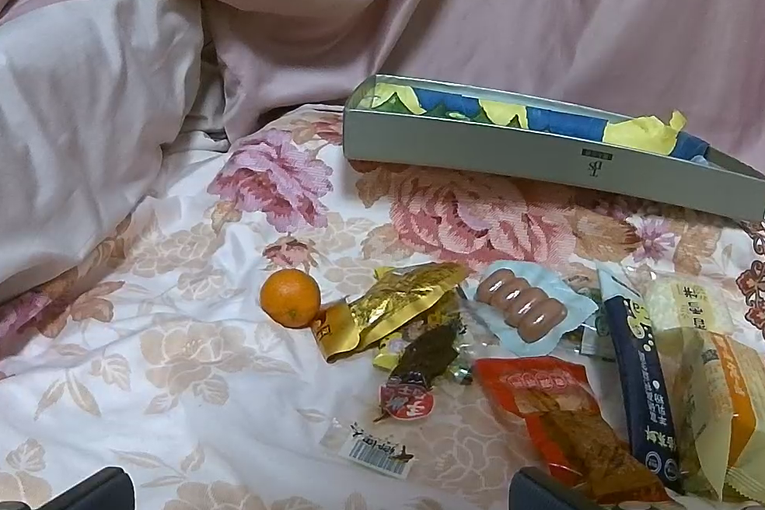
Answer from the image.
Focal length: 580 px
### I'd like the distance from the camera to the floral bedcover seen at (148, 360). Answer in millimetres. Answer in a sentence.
The distance between the lens and the floral bedcover seen at (148, 360) is 306 mm.

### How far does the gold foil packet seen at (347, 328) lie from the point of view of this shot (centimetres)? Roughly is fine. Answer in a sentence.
From where the picture was taken, the gold foil packet seen at (347, 328) is about 33 cm away.

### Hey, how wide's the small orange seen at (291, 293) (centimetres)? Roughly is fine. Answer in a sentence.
For the small orange seen at (291, 293), the width is 4 cm.

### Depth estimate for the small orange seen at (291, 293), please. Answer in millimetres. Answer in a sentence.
The distance from the camera to the small orange seen at (291, 293) is 343 mm.

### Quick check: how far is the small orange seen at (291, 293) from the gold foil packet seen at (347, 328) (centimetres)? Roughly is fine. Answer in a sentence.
The gold foil packet seen at (347, 328) lies at a distance from the small orange seen at (291, 293) of about 4 cm.

